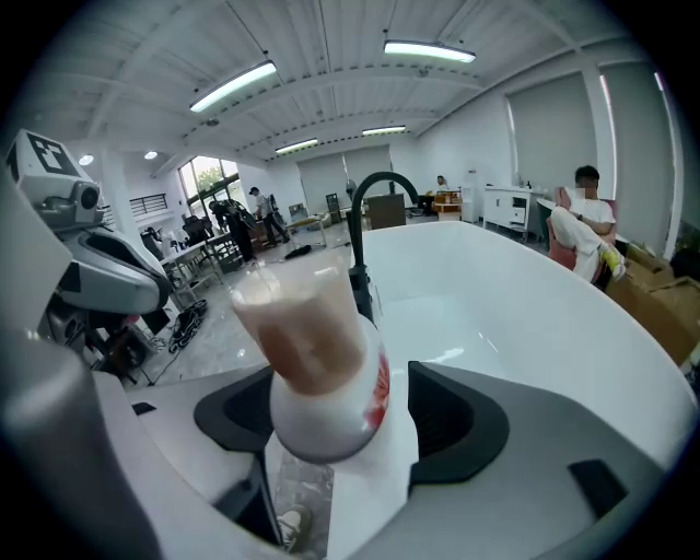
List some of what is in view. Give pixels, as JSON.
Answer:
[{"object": "bottle", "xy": [316, 361]}]

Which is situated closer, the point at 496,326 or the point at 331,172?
the point at 496,326

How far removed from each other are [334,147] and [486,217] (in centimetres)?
472.5

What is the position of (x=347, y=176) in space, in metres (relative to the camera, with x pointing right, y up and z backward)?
(-0.041, 3.374, -4.794)

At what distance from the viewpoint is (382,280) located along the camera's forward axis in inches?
41.85

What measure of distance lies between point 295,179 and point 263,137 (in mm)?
1815

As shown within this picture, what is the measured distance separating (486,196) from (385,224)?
2.078 m

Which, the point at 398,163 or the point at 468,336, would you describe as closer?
the point at 468,336

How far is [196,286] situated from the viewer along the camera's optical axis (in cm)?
199.1

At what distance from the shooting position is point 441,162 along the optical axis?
3.606 metres

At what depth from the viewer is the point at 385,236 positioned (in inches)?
39.52

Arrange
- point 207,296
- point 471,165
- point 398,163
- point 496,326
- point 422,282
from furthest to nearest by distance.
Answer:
point 398,163 > point 471,165 > point 207,296 > point 422,282 > point 496,326

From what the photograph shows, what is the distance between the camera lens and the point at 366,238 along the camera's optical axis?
1.008 m

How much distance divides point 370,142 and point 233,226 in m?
4.777

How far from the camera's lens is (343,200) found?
5.101 metres

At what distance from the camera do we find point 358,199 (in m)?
0.380

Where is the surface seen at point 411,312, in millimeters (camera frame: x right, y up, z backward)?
(386, -190, -960)

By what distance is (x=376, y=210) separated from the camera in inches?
76.96
